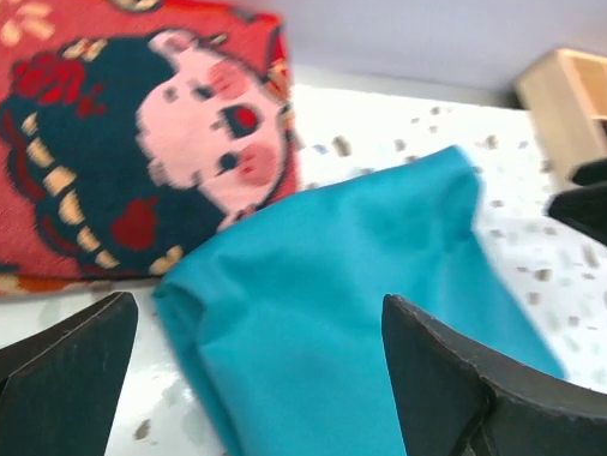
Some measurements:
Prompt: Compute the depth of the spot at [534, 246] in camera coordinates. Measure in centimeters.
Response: 43.2

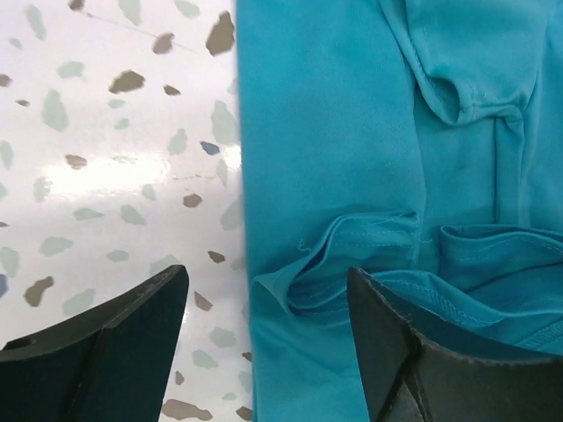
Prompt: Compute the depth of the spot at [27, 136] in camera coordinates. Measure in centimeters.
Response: 19.1

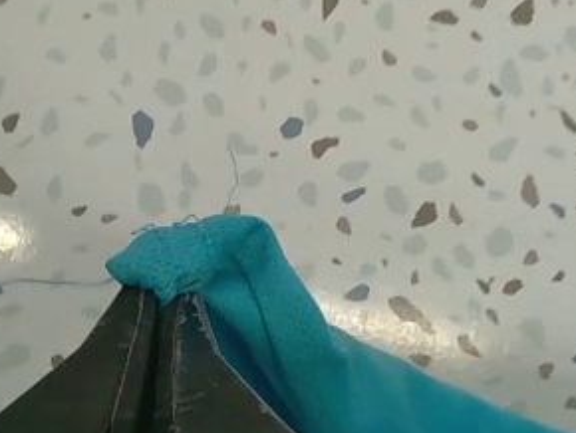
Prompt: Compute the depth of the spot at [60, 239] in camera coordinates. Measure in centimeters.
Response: 41.1

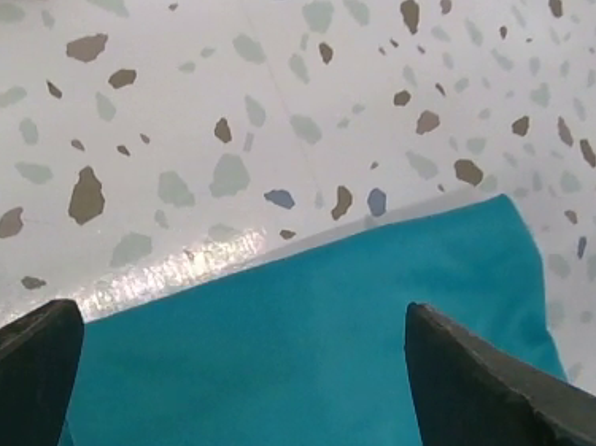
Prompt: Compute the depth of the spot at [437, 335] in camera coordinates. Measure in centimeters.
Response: 12.3

